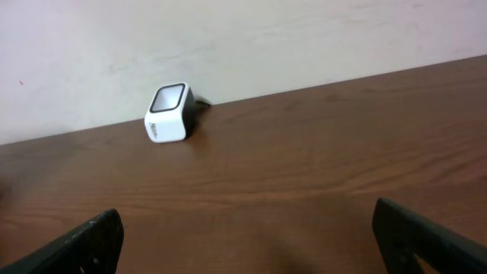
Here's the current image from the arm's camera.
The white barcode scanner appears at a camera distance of 496 mm.
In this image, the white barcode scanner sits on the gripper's left.
